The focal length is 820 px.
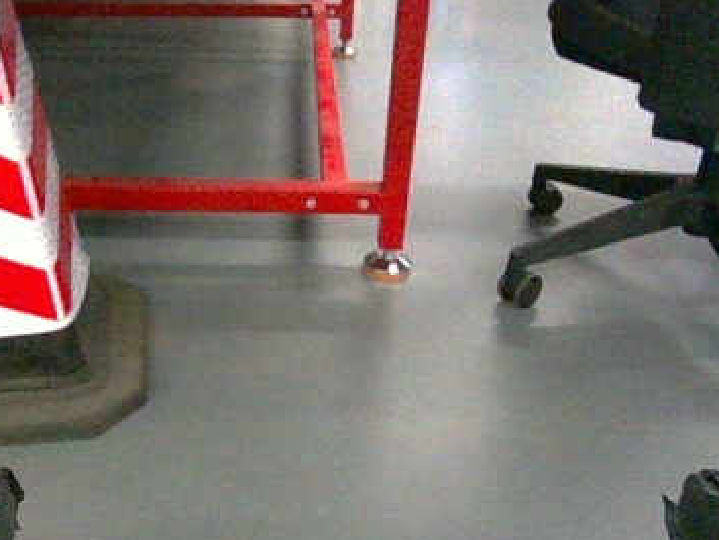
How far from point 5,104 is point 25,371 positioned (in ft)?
1.054

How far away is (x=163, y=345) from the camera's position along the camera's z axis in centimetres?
110.9

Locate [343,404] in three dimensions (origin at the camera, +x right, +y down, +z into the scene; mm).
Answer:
(-22, 171, 1024)

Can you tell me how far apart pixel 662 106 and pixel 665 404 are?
1.218 ft

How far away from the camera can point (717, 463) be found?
986 mm

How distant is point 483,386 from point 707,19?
500 mm

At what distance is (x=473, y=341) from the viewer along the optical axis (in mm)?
1173

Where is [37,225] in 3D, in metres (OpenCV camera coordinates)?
(-0.365, -0.051, 0.892)

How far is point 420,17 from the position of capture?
1.119 m

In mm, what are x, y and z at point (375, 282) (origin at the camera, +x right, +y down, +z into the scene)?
(23, 21, 1304)

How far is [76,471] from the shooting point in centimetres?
88.0

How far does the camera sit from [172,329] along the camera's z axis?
1.147 m

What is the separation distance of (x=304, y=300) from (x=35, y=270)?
0.442 metres

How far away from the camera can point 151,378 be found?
104.0 centimetres

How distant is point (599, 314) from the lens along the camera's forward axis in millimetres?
1259

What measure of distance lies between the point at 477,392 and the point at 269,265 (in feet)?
1.399

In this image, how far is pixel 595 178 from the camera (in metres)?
1.467
